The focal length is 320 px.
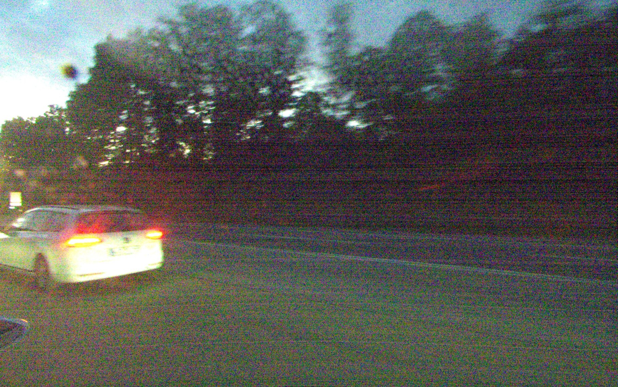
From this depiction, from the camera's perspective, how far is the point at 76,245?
473cm

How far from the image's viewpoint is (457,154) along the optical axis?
2666cm

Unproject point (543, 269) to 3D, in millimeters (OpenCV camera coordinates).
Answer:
(5442, 1555, 7358)

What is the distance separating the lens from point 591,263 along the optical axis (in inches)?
323

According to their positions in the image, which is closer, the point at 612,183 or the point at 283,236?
the point at 283,236

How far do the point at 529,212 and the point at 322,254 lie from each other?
15.2 m

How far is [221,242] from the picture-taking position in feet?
40.2

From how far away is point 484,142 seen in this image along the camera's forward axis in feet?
84.3

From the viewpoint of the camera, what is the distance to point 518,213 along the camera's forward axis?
18.5 m

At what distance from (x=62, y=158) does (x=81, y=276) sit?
290 feet

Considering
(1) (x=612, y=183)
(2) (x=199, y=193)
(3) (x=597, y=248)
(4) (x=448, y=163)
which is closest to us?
(3) (x=597, y=248)

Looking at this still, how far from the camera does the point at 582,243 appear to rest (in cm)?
1263

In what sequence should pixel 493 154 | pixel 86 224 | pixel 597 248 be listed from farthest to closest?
pixel 493 154 > pixel 597 248 > pixel 86 224

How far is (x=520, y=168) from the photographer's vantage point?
20497 millimetres

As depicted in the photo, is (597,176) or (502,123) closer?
(597,176)

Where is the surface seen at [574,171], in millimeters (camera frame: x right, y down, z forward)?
(15711, -1611, 18748)

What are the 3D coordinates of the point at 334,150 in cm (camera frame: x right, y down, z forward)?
(293, -535, 3633)

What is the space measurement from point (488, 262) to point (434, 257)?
1.32 metres

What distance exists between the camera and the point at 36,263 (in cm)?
545

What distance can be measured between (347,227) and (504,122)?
56.2 feet

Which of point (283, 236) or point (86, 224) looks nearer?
point (86, 224)

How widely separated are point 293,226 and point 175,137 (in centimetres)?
3507

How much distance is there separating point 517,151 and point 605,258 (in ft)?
45.3
